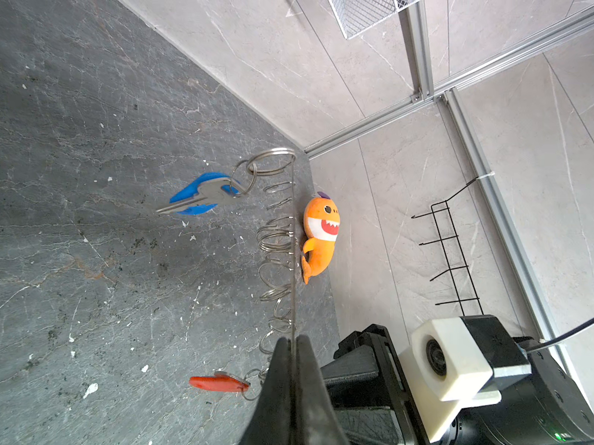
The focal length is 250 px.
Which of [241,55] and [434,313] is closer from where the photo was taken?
[241,55]

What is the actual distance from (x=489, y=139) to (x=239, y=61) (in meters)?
0.68

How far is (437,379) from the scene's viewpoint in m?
0.14

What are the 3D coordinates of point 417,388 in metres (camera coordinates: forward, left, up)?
(0.173, -0.081, -0.104)

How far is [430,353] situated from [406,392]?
0.04 m

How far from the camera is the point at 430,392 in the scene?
6.39 inches

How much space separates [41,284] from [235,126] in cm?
43.3

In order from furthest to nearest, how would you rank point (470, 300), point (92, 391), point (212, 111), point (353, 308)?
point (353, 308) > point (470, 300) > point (212, 111) > point (92, 391)

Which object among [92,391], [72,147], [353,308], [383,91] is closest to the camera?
[92,391]

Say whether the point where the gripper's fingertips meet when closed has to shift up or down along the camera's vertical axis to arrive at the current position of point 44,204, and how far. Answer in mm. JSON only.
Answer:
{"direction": "up", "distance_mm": 64}

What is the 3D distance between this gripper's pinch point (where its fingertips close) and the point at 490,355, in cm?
10.9

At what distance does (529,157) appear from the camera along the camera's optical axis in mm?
626

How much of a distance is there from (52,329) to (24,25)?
1.034ft

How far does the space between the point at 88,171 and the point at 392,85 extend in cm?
74.0

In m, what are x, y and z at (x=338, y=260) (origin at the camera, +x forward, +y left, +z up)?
(0.854, -0.139, -0.117)

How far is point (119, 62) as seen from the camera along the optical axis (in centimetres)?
35.7

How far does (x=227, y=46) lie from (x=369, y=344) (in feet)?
1.88

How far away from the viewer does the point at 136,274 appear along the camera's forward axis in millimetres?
311

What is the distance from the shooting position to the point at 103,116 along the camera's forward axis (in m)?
0.32

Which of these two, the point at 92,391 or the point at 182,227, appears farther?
the point at 182,227

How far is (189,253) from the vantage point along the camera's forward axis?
382 mm

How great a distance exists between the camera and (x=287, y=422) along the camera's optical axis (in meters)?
0.06

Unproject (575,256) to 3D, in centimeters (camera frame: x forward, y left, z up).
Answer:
(56.4, -61.9, -6.9)

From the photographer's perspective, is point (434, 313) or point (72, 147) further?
point (434, 313)

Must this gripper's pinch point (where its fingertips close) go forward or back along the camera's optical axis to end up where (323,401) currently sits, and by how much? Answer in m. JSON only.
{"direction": "back", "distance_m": 0.028}

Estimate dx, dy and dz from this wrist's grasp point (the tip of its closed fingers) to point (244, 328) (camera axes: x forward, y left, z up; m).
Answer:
(0.344, 0.090, -0.124)

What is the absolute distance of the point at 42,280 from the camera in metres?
0.24
